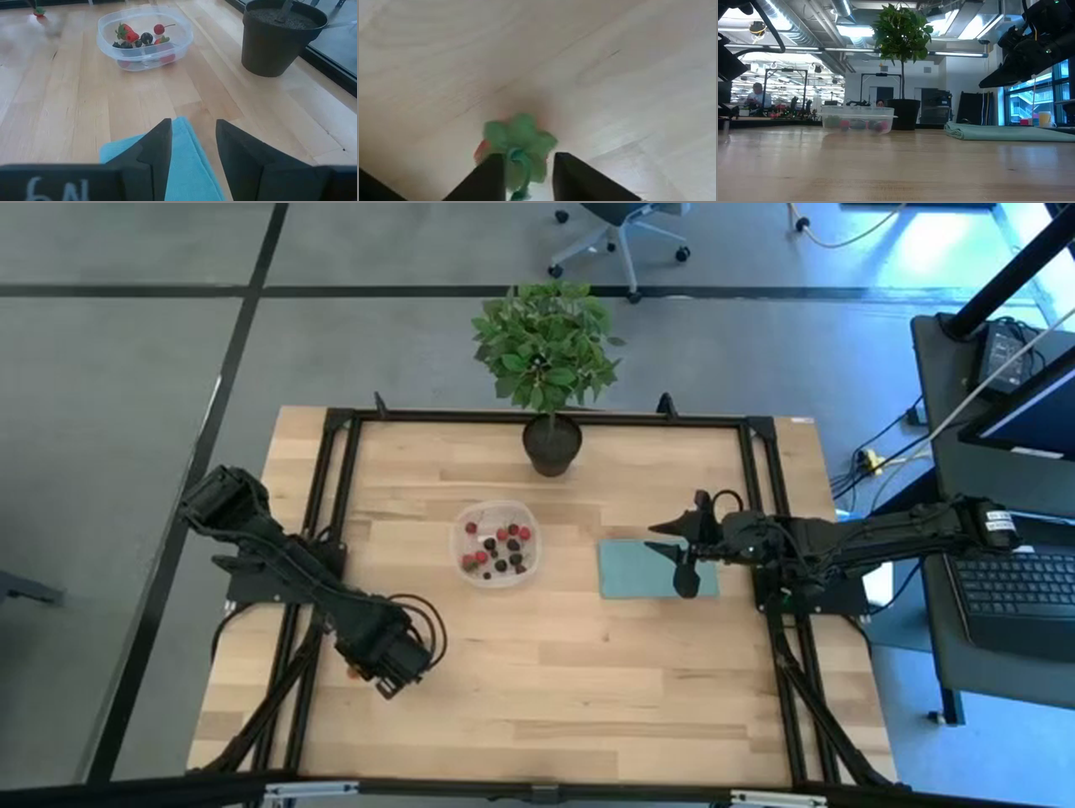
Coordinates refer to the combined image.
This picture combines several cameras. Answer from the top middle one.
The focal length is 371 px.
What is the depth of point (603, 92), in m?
0.114
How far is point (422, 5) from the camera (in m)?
0.102
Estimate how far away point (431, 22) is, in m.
0.106
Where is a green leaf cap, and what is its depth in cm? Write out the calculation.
Pixel: (517, 147)
Opposite edges: (492, 121), (541, 182)
Size in pixels = sqrt((541 - 492)**2 + (182 - 121)**2) = 78 px
Actual size ~ 2.6 cm
Distance = focal length * actual size / size in pixels = 371 * 2.6 / 78 = 12.4 cm
